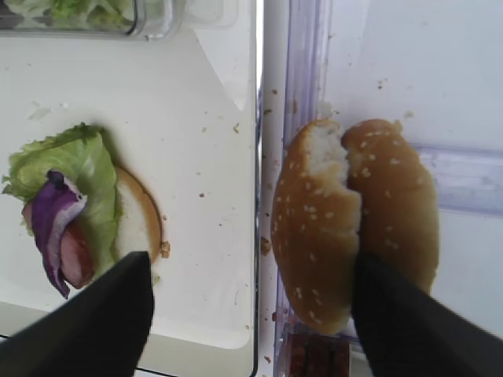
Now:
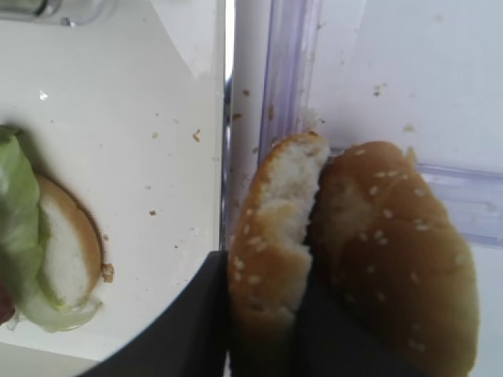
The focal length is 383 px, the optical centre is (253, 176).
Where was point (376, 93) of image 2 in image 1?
[380, 87]
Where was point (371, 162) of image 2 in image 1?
[364, 131]
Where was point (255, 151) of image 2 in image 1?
[282, 140]
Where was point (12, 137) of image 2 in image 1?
[97, 134]
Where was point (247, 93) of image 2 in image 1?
[275, 92]
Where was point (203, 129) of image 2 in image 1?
[240, 124]
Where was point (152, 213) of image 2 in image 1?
[202, 195]
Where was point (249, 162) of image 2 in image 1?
[278, 150]
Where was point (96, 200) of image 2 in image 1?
[157, 186]
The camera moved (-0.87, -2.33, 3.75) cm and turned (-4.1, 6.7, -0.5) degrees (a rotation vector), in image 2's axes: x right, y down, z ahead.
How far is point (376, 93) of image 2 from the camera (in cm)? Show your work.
In image 1: (380, 87)
Lens distortion: small
With the camera's turn undone = (380, 87) rotated by (4.1, -6.7, 0.5) degrees = (335, 62)
Parallax in x = 335 - 376 = -41 px
Pixels from centre = 335 - 253 = 82 px
Depth = (focal length * move right - pixels from centre * move ahead) / parallax = (383 * (-0.87) - 82 * 3.75) / (-41) = (-333.21 - 307.5) / (-41) = -640.71 / (-41) = 15.6 cm
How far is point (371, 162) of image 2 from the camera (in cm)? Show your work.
In image 1: (364, 131)
Lens distortion: small
With the camera's turn undone = (364, 131) rotated by (4.1, -6.7, 0.5) degrees = (318, 105)
Parallax in y = 105 - 162 = -57 px
Pixels from centre = 105 - 176 = -71 px
Depth = (focal length * move down - pixels from centre * move ahead) / parallax = (383 * (-2.33) - (-71) * 3.75) / (-57) = (-892.39 - (-266.25)) / (-57) = -626.14 / (-57) = 11.0 cm
